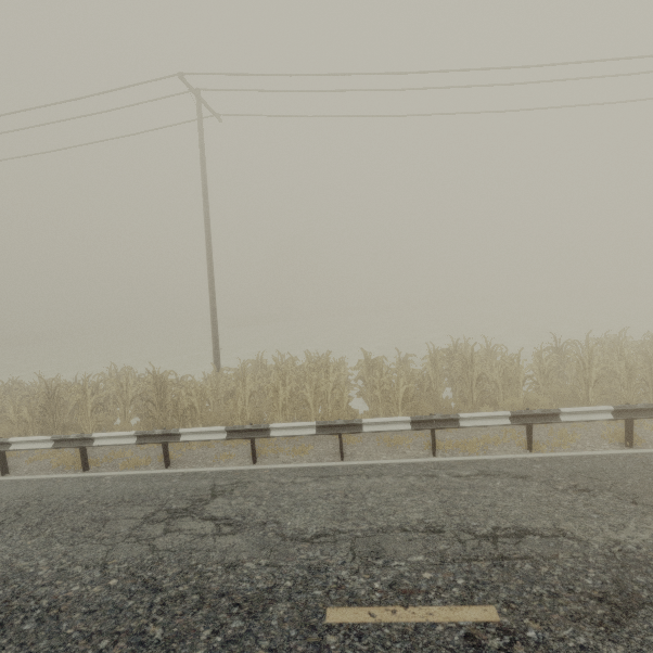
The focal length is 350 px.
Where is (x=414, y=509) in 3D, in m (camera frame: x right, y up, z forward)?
(1.38, -2.87, 5.36)

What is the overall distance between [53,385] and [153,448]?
855cm

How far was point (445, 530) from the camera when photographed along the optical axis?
4.79 meters

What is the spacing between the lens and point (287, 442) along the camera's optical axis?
29.4 ft

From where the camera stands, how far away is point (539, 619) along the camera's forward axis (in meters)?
3.39

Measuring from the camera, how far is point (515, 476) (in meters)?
6.11

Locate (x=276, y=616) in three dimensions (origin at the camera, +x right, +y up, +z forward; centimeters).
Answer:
(-54, -311, 366)

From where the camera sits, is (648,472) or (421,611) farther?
(648,472)

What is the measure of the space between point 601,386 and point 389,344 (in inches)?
743

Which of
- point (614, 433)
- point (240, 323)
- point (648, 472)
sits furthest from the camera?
point (240, 323)

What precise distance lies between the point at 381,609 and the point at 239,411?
661cm

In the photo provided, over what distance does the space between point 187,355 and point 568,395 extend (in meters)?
30.4

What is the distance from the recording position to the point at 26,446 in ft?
25.9

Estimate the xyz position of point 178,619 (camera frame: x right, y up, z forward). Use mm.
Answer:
(-1608, -3194, 3720)

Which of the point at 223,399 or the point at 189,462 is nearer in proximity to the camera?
the point at 189,462

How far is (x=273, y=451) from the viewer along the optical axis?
27.2 feet

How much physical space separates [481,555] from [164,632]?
3.71 m

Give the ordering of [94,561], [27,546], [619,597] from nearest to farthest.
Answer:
[619,597] → [94,561] → [27,546]

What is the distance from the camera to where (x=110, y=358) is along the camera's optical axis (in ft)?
114

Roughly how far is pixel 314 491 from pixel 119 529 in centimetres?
312

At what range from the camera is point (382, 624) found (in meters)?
3.48

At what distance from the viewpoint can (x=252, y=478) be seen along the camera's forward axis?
6.82 meters
